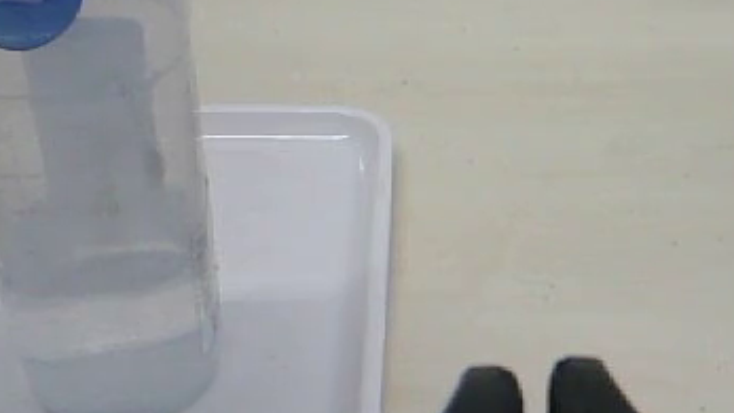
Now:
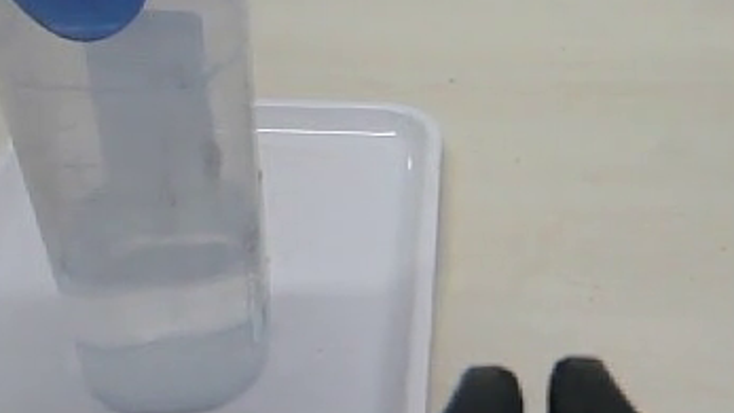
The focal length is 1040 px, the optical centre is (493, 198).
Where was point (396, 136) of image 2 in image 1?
[348, 139]
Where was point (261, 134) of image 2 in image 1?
[206, 140]
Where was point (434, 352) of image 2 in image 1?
[389, 355]
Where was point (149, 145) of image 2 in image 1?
[90, 154]
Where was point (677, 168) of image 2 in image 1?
[629, 165]
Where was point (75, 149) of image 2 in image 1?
[13, 160]
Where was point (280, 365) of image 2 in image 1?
[232, 373]
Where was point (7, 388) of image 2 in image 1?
out of view
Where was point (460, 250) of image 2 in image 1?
[413, 253]
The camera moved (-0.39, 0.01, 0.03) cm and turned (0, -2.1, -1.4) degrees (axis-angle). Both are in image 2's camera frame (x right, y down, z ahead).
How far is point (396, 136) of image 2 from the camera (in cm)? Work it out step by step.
In image 1: (348, 139)
Lens distortion: small
Without the rotation = (348, 139) rotated by (0, 2.1, 1.4) degrees = (388, 136)
Shift in x = 388 - 396 = -8 px, too small to triangulate
Estimated depth ≈ 53.1 cm
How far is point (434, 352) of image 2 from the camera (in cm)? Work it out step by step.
In image 1: (389, 355)
Lens distortion: small
Without the rotation = (389, 355) rotated by (0, 2.1, 1.4) degrees = (424, 352)
Shift in x = 424 - 434 = -10 px
Pixels from centre = 424 - 493 = -69 px
Depth = (focal length × move right - pixels from centre × move ahead) / shift = (1040 × (-0.39) - (-69) × 0.03) / (-10) = (-405.6 - (-2.07)) / (-10) = -403.53 / (-10) = 40.4 cm
